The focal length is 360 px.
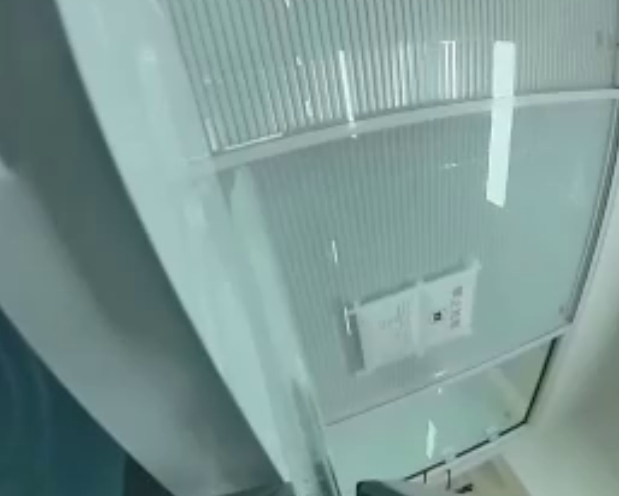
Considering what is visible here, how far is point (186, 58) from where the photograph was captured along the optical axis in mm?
703

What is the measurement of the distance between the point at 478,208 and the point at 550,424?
1.90m

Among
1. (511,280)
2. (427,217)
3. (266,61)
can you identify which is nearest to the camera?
(266,61)

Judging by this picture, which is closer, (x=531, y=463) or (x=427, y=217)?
(x=427, y=217)

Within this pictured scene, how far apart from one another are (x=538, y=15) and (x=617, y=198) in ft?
2.69

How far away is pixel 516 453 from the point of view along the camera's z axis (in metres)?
1.86

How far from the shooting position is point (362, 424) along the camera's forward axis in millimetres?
1400

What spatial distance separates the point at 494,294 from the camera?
1.23m

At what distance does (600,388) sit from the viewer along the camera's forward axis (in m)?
1.92

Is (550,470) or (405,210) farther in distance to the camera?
(550,470)

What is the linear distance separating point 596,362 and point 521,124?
1.67 metres

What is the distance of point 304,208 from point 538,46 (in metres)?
0.79

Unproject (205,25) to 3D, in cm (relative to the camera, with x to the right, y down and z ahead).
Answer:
(-20.7, -45.1, 68.4)

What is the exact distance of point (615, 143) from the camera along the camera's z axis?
106.2cm

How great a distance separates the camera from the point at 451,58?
831 mm

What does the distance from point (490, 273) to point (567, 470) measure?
1696 mm

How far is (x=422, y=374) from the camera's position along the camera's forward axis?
132.1cm

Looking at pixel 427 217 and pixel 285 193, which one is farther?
pixel 427 217

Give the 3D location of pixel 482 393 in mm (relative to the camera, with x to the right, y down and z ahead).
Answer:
(856, 701, 1574)

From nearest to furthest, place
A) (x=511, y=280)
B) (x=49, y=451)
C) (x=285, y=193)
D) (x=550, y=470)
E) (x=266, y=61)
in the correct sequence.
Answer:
(x=49, y=451) < (x=266, y=61) < (x=285, y=193) < (x=511, y=280) < (x=550, y=470)

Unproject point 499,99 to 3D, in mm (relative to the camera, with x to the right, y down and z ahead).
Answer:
(508, -418, 906)

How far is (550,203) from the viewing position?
1.11 metres

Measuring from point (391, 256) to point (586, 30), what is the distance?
0.92 meters
